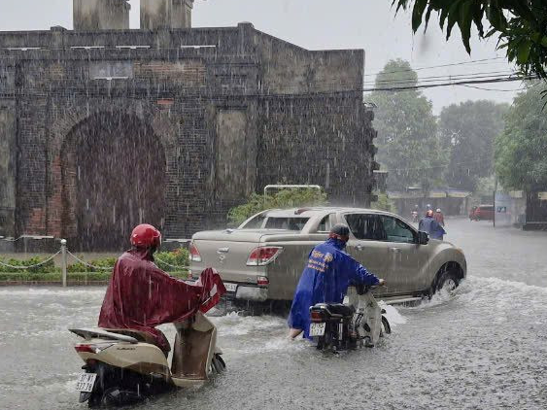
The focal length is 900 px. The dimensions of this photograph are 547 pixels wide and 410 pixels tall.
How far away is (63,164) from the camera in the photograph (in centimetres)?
2788

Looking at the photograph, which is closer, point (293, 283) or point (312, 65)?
point (293, 283)

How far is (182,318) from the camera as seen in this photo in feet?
25.6

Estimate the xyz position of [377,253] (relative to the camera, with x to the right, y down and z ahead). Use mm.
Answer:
(1579, 738, 13746)

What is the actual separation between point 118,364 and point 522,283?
13217mm

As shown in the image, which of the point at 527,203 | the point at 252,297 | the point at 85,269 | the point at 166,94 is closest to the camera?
the point at 252,297

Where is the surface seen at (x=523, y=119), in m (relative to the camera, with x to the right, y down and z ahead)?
(14.03, -4.71, 51.72)

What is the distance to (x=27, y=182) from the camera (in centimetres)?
2787

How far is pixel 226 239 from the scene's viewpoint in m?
13.0

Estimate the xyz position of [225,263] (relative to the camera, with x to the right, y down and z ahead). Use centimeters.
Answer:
(-68, 84, 1275)

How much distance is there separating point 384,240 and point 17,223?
1678 cm

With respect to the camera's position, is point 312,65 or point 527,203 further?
point 527,203

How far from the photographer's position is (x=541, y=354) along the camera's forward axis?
9741mm

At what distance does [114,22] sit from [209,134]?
6.85 meters

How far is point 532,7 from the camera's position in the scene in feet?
16.0

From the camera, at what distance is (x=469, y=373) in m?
8.60

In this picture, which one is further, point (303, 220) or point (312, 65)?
point (312, 65)

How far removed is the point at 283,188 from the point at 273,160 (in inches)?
95.2

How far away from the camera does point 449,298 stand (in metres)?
15.2

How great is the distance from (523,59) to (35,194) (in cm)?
2366

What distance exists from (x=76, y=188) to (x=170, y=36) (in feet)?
18.3

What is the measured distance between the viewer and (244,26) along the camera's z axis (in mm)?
27368

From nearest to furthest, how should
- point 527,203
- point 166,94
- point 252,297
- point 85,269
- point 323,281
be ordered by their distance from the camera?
point 323,281 → point 252,297 → point 85,269 → point 166,94 → point 527,203
